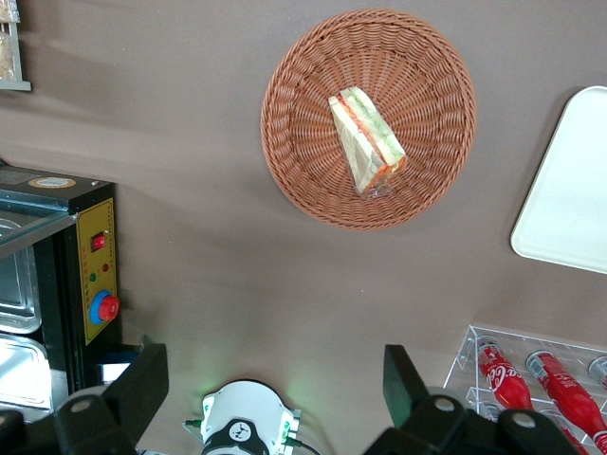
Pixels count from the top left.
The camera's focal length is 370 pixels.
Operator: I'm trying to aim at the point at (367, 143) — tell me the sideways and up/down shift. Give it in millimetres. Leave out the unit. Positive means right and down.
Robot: 91, -112
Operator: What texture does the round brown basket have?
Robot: A woven wicker texture
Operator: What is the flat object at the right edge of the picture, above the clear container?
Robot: It is a white rectangular tray with rounded corners.
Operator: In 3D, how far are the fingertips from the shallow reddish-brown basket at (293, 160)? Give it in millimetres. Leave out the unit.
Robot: 428
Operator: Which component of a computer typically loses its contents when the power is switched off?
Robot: Random-access memory (RAM)
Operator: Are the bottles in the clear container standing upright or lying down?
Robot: Lying down
